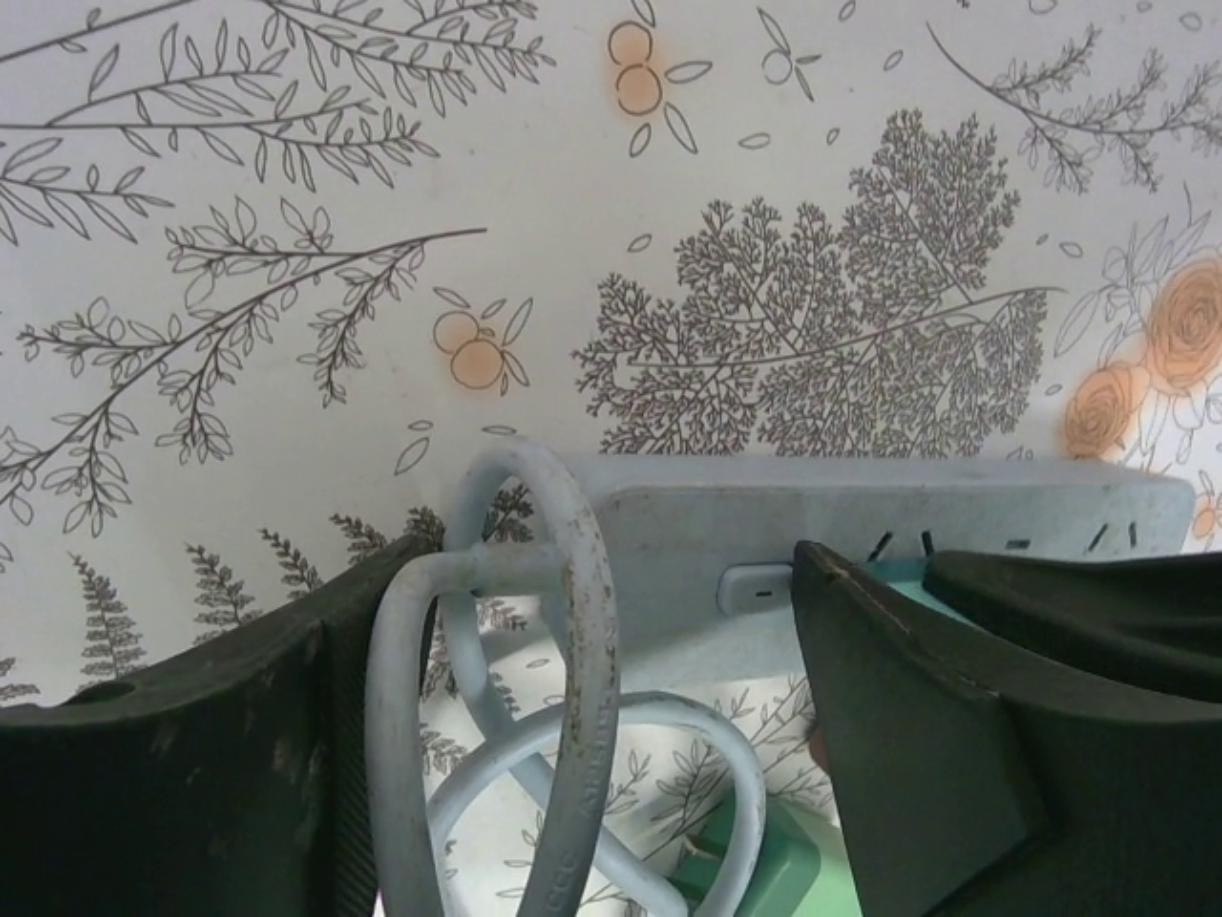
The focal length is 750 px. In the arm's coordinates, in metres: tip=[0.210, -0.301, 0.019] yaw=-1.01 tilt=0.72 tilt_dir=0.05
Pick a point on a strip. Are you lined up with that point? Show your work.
Strip: at (860, 501)
Spot straight below the gripper: (609, 554)
Offset right in the picture ≈ 0.051 m
Offset up in the picture ≈ 0.008 m
Picture right, in the arm's axes = (cos(yaw), sin(yaw)) = (cos(-1.01), sin(-1.01)) = (0.532, -0.847)
Picture up, in the arm's axes = (-sin(yaw), cos(yaw)) = (0.847, 0.532)
Move = offset right × picture right + offset up × picture up = 0.051 × (0.532, -0.847) + 0.008 × (0.847, 0.532) = (0.034, -0.039) m
New position = tip + move = (0.210, -0.301) + (0.034, -0.039) = (0.244, -0.340) m
Length of the move = √(0.034² + (-0.039)²) = 0.052 m
Lined up (within 0.02 m)? 0.052 ≥ 0.02, so no
